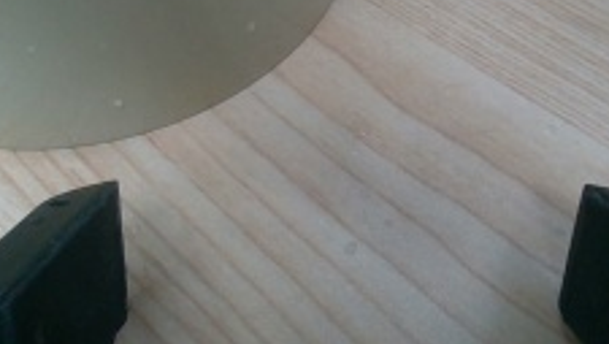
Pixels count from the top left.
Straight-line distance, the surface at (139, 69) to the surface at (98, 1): 0.7in.
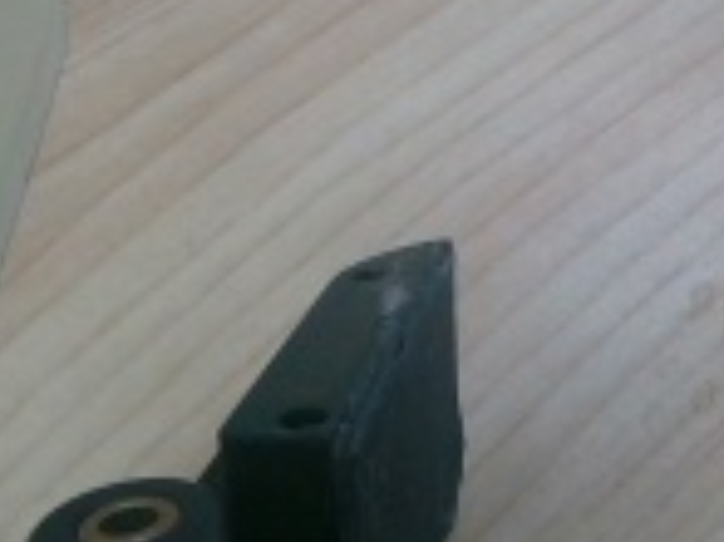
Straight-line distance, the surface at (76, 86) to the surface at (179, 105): 0.6in.
